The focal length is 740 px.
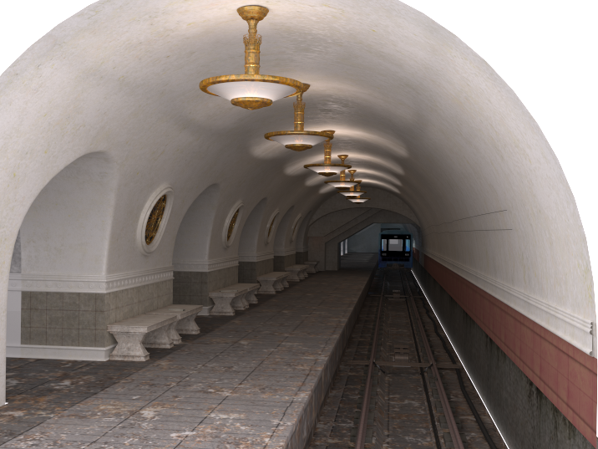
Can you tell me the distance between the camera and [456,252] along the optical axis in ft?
56.9

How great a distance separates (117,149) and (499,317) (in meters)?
5.77

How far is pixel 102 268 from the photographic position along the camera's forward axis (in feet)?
34.7

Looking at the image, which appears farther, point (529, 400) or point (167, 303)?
point (167, 303)

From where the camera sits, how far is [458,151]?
10038 millimetres

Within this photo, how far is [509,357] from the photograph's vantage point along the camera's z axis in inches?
406

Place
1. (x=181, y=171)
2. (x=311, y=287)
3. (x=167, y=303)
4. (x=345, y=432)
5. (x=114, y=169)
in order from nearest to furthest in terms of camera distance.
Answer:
(x=114, y=169), (x=345, y=432), (x=181, y=171), (x=167, y=303), (x=311, y=287)

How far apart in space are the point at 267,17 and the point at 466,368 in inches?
422

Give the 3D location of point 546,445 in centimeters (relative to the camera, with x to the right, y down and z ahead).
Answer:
(259, 230, 778)

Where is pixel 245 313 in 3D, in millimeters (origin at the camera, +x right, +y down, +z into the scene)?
(-1215, 2045, 16895)

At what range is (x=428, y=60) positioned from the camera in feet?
23.0

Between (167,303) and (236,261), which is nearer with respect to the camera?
(167,303)

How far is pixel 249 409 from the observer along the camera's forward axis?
25.7 ft

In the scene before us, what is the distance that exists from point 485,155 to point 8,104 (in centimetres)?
508

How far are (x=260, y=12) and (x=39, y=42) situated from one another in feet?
6.73

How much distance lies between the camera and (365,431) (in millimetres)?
10490

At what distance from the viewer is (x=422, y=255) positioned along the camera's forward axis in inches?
1460

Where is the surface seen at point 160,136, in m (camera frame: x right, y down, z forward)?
(-1.95, -1.24, 10.41)

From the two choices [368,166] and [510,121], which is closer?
[510,121]

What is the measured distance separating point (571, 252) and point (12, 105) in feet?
16.5

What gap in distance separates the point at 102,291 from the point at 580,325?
270 inches

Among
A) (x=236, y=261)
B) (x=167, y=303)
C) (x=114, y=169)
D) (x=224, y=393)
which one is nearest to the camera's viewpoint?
(x=224, y=393)

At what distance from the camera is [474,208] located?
11792 millimetres
